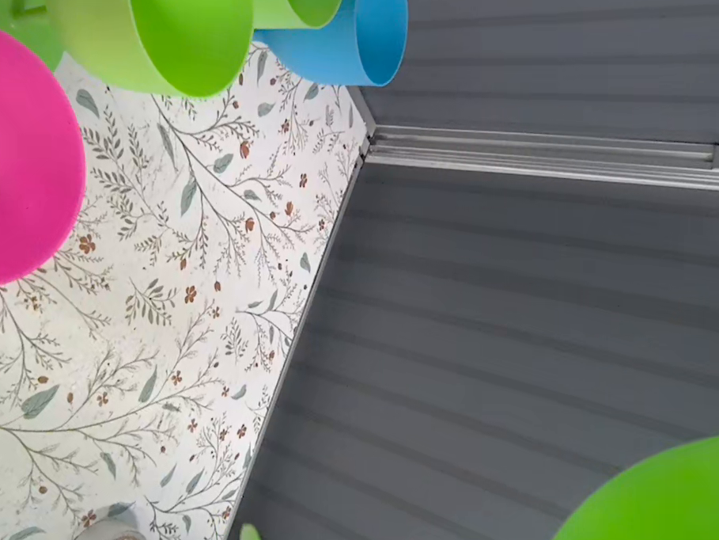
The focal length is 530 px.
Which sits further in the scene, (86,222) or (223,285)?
(223,285)

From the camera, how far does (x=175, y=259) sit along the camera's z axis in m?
0.48

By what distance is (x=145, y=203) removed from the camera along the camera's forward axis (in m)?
0.44

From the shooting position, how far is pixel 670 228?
677mm

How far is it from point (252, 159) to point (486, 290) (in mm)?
345

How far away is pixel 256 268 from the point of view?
59.4 centimetres

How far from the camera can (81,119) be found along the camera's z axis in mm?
375

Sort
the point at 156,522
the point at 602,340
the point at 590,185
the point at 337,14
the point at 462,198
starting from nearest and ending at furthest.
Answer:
1. the point at 337,14
2. the point at 156,522
3. the point at 602,340
4. the point at 590,185
5. the point at 462,198

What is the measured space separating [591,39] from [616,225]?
0.21 meters

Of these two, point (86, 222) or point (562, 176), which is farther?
point (562, 176)

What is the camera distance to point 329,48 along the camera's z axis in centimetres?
39.6

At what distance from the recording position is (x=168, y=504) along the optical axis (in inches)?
20.48

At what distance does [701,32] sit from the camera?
55.1 cm

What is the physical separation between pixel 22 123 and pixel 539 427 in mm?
590

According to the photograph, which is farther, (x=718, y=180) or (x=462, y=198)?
(x=462, y=198)

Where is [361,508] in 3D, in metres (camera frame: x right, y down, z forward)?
(0.000, 0.281, 0.659)

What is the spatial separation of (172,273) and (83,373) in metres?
0.12

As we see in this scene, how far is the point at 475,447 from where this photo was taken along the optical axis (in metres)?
0.65

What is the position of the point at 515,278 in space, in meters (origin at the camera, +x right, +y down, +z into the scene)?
(0.191, 0.013, 0.714)

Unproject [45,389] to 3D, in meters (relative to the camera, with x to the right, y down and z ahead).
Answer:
(-0.243, 0.086, 0.376)

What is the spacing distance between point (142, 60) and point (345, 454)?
56.5 centimetres

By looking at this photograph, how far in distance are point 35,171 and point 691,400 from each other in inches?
24.99

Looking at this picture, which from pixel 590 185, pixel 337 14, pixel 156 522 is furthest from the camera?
pixel 590 185
